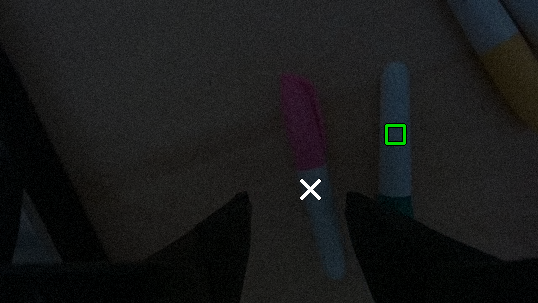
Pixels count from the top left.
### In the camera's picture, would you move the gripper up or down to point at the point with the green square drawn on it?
Up

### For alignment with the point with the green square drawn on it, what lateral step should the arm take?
Right by 1.6 inches

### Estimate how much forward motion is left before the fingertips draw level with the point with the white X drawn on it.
0.3 inches

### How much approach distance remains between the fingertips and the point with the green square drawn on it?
0.4 inches

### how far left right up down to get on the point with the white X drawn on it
Right by 0.3 inches; up by 0.0 inches

